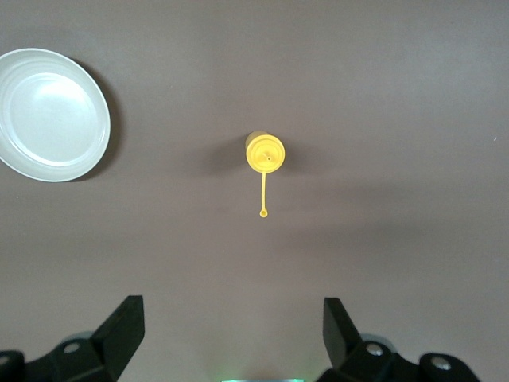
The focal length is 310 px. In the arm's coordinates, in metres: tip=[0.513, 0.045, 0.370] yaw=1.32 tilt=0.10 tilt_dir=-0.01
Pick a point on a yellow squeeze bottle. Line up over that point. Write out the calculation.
Yellow squeeze bottle: pixel (264, 152)
Where the gripper would land: (242, 181)
Error right in the image: about 0.029 m
Error up in the image: about 0.061 m
Image right, in the arm's axes = (cos(yaw), sin(yaw)) = (cos(1.32), sin(1.32)) = (0.248, 0.969)
Image up, in the arm's axes = (-sin(yaw), cos(yaw)) = (-0.969, 0.248)
Move = error right * image right + error up * image up = 0.029 * (0.248, 0.969) + 0.061 * (-0.969, 0.248) = (-0.052, 0.043) m
Goal = tip + move = (0.513, 0.045) + (-0.052, 0.043) = (0.461, 0.088) m
Distance to move = sqrt((-0.052)^2 + 0.043^2) = 0.067 m
Lined up to begin with (within 0.02 m)? 0.067 >= 0.02, so no
